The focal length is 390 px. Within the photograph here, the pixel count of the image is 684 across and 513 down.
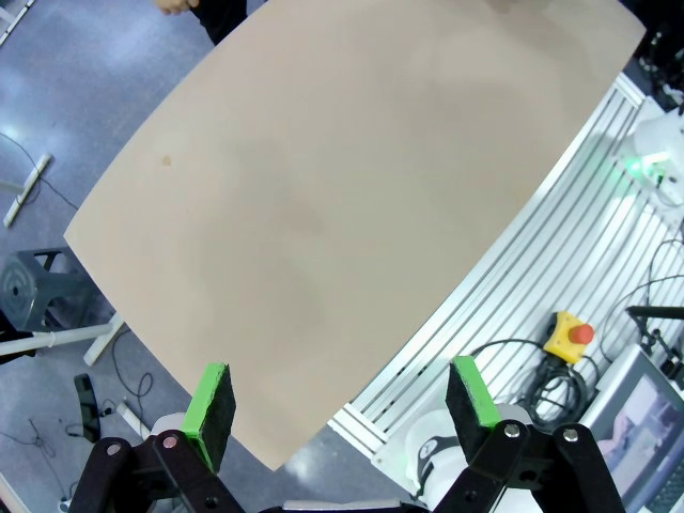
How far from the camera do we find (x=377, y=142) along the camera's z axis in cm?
58.9

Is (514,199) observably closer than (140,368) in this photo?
Yes

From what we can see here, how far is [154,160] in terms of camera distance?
618 mm

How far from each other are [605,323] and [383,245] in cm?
52.5

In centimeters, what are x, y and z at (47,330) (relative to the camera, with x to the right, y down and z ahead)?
(-122.3, 28.0, 127.0)

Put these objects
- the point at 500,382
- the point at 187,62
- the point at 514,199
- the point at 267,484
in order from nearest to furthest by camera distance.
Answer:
the point at 514,199
the point at 500,382
the point at 267,484
the point at 187,62

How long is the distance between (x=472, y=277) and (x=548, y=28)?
0.520 m

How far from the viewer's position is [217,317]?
1.953ft

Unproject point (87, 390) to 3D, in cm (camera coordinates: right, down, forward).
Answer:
(-123.6, 61.7, 153.1)

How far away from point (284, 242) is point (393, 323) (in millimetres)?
207

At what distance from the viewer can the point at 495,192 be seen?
1.874ft

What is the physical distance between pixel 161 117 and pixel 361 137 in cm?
36.7

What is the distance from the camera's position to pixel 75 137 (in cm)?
160.9

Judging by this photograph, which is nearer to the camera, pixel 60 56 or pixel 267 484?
pixel 267 484

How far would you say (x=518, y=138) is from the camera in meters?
0.572

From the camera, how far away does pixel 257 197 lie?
599 millimetres

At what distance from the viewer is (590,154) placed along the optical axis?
69.4 cm

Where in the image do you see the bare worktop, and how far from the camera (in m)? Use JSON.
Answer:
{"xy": [321, 213], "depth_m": 0.590}
